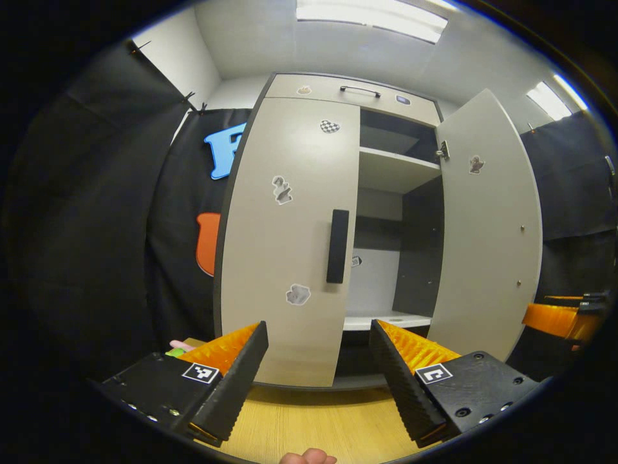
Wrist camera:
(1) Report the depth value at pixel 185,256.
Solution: 73.1 cm
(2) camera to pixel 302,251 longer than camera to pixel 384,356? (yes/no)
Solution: yes
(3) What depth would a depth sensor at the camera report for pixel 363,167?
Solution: 48.5 cm
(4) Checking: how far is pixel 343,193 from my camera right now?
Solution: 37.4 cm
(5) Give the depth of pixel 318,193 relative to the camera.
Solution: 37.1 cm
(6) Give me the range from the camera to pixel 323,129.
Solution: 38.6 cm
